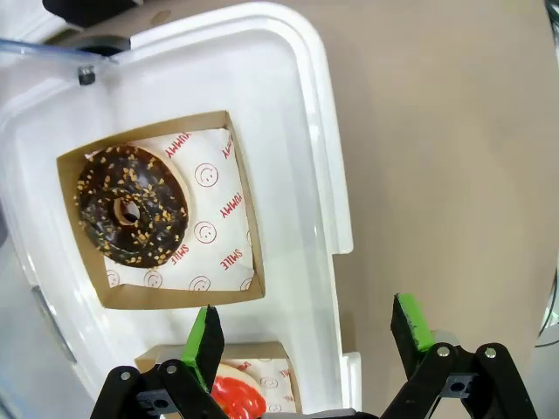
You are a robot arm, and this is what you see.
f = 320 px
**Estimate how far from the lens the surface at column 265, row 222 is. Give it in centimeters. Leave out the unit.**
23.4

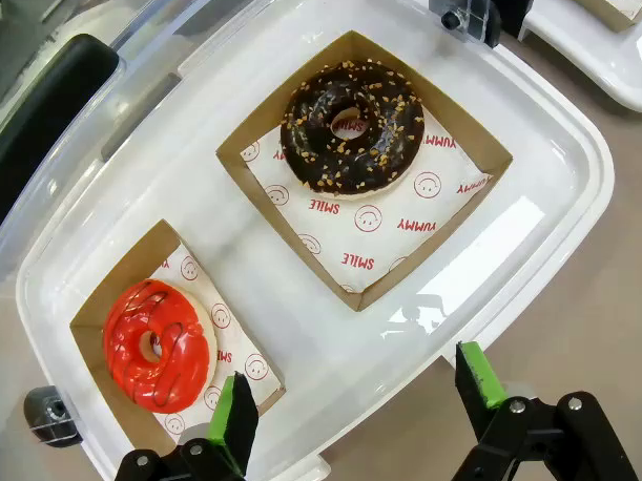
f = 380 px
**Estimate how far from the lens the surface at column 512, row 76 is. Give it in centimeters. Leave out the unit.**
22.1

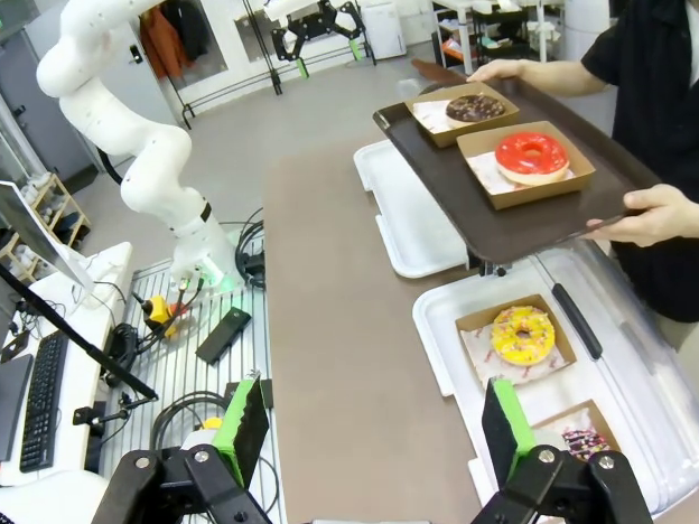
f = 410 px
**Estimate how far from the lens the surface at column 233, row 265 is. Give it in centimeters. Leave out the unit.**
103.2

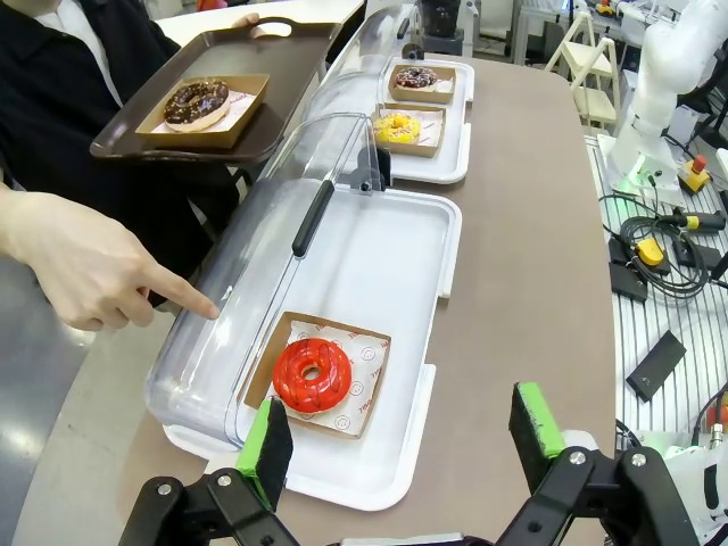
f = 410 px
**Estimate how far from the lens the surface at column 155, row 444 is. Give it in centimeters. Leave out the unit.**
44.2

